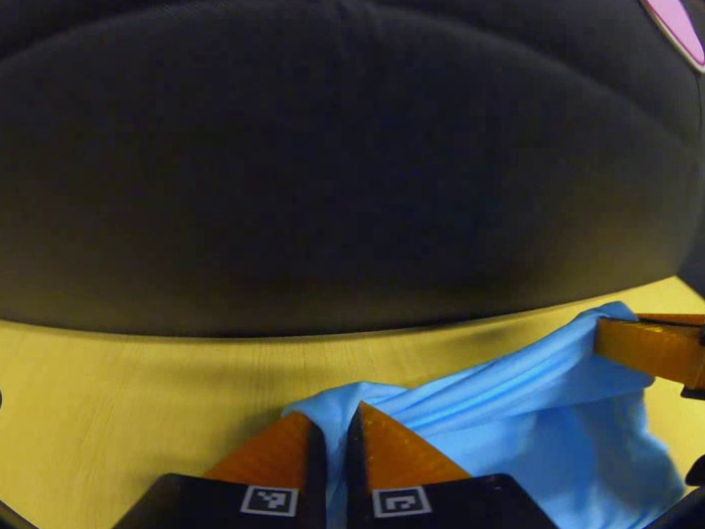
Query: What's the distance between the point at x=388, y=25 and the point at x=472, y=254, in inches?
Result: Just about 6.1in.
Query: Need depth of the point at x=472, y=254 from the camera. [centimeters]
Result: I'd say 19.6cm.
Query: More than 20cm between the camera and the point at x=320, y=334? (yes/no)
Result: yes
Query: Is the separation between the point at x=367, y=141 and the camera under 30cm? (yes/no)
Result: yes
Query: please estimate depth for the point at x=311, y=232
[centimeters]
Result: 15.5cm.
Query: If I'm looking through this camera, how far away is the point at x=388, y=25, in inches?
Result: Somewhere near 3.2in.
